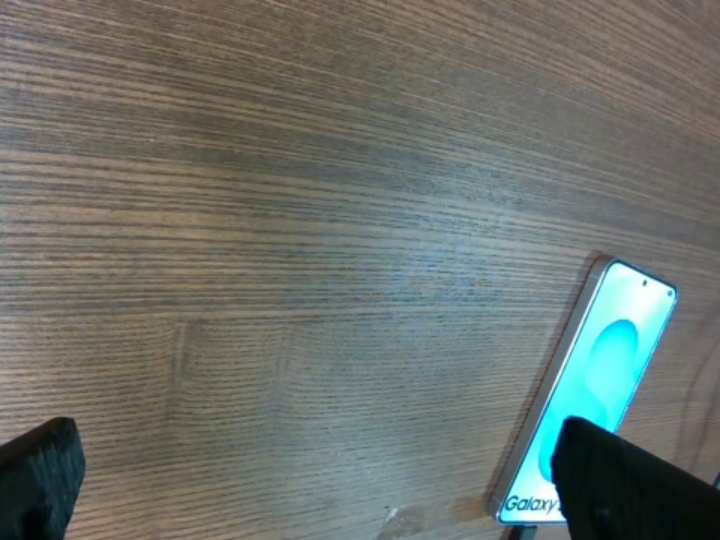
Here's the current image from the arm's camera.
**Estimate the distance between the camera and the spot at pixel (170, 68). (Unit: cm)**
12.7 cm from the camera.

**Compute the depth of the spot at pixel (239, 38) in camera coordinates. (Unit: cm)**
The depth is 13.4 cm.

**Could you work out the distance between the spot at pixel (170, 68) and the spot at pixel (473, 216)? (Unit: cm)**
That's roughly 12.2 cm.

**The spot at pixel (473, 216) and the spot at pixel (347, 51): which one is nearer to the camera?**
It's the spot at pixel (347, 51).

